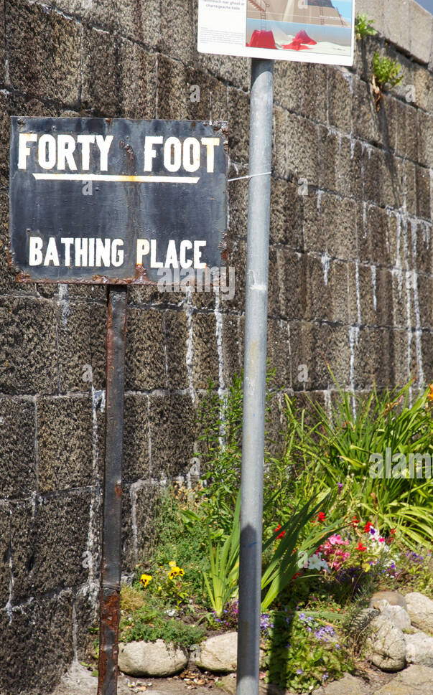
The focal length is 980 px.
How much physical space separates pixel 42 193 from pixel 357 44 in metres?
5.14

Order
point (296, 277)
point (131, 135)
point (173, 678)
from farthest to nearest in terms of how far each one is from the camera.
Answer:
point (296, 277) > point (173, 678) > point (131, 135)

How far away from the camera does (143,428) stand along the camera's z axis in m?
4.78

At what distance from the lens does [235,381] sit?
534 cm

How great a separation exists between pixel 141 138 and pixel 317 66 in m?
4.21

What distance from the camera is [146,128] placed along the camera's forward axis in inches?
106

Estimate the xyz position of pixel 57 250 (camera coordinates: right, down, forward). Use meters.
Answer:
(-0.44, -0.27, 2.72)

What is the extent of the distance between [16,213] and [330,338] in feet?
13.9

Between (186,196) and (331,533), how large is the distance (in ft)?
8.88

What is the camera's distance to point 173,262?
275cm

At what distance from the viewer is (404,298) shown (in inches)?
310

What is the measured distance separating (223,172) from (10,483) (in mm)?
1748

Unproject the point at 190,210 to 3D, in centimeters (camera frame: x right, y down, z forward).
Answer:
(-7, -38, 274)

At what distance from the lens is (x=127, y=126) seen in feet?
8.88

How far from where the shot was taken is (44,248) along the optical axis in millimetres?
2715

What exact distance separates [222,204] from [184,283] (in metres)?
0.25

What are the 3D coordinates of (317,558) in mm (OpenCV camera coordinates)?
(500, 1043, 4921)

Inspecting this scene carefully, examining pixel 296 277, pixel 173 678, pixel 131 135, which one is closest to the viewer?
pixel 131 135

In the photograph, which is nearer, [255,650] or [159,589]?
[255,650]

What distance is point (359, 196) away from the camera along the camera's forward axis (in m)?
7.18

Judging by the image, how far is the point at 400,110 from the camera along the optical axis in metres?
7.89

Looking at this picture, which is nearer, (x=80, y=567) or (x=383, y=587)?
(x=80, y=567)

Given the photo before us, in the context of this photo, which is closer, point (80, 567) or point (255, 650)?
point (255, 650)
